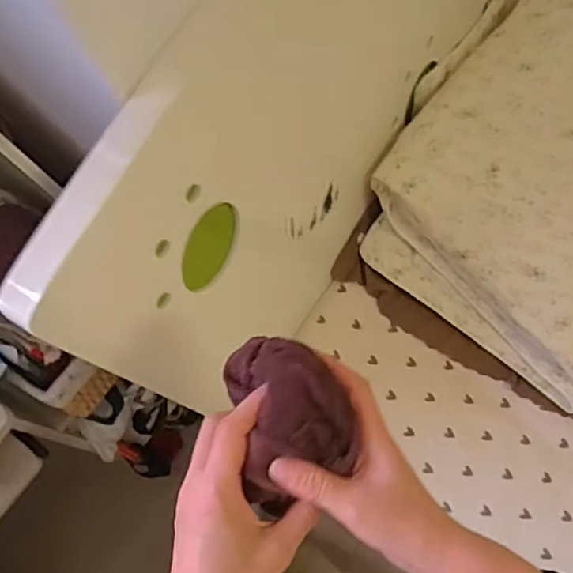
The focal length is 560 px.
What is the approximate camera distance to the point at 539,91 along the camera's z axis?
0.868m

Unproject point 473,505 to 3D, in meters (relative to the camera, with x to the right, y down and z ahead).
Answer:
(0.287, 0.334, 0.788)

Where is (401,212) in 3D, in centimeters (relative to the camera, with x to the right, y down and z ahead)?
(18.1, -11.1, 87.7)

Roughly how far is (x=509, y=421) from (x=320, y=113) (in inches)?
20.97

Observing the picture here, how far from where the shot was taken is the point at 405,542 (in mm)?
304

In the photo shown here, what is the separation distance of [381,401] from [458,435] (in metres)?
0.134

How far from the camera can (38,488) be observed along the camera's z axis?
1.130 m

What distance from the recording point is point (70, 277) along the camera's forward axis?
51.4 cm

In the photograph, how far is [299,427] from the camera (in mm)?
330

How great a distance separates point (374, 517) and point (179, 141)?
39.6cm

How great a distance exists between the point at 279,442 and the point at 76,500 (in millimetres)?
1025

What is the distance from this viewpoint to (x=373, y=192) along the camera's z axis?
3.061 feet

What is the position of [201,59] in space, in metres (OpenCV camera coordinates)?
(-0.071, -0.197, 0.555)

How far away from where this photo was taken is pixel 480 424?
0.835 metres

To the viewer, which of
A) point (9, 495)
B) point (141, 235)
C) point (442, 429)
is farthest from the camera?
point (442, 429)

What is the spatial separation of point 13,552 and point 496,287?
1.028 metres

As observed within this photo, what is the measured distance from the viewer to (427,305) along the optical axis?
2.911 feet

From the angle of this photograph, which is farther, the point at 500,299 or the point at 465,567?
the point at 500,299

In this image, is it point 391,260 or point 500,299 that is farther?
point 391,260

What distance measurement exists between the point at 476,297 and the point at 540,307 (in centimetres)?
10.0

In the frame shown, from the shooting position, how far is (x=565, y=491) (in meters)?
0.782

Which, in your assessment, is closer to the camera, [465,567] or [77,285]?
[465,567]

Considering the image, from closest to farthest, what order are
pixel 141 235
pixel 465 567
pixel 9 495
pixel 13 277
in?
1. pixel 465 567
2. pixel 13 277
3. pixel 141 235
4. pixel 9 495
